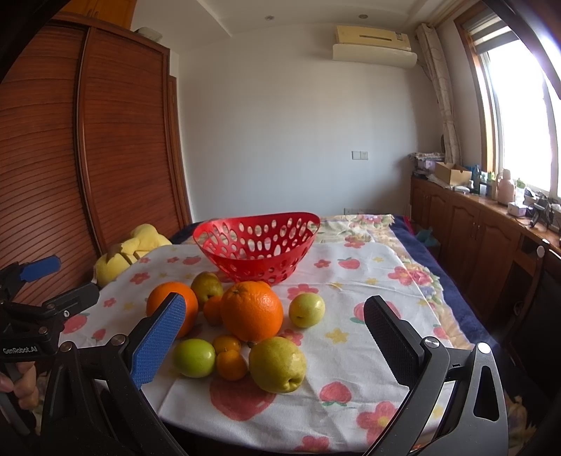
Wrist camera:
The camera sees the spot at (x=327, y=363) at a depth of 225 millimeters.
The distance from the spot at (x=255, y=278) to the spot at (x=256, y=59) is 2368 millimeters.
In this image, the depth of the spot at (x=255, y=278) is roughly 350 millimeters.
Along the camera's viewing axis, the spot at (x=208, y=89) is 1942 millimeters out.
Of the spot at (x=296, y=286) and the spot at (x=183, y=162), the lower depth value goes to the spot at (x=296, y=286).
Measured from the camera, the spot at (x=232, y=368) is 198 millimeters away.
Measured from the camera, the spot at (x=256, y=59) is 1739 millimeters away.
